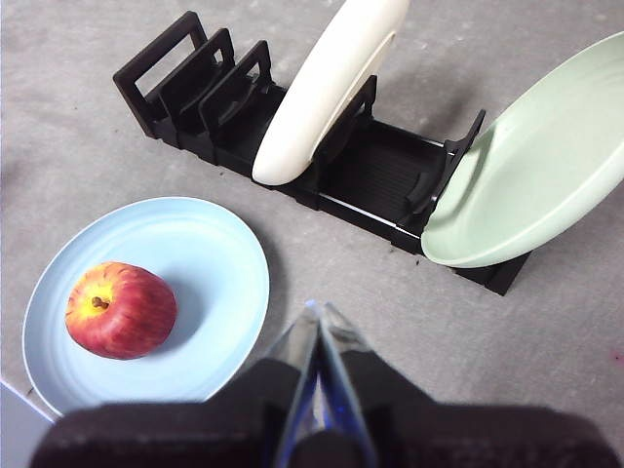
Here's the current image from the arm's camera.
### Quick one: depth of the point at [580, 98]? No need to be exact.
~33 cm.

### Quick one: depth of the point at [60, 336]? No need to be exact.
~36 cm.

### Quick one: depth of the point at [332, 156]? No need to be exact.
~41 cm.

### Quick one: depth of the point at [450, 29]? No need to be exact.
~54 cm.

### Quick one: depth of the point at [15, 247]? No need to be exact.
~42 cm.

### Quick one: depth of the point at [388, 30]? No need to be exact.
~30 cm.

